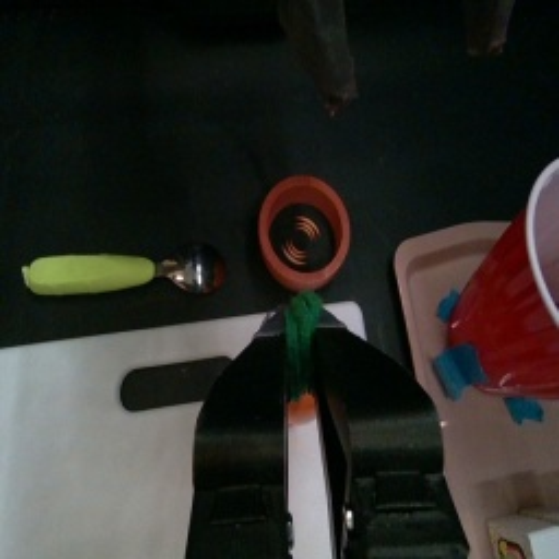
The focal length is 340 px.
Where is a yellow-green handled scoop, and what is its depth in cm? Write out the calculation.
Location: (197, 269)
Opposite edges: (22, 270), (223, 267)
Size in the image = √((223 − 22)² + (270 − 267)²) = 201 px
Actual size ≈ 14.3 cm
Depth = focal length × actual size / size in the image = 340 × 14.3 / 201 = 24.2 cm
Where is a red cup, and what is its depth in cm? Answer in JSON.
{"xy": [507, 308], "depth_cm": 18.8}
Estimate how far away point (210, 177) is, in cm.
29.1
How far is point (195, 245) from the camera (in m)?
0.267
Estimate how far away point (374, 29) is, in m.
0.357
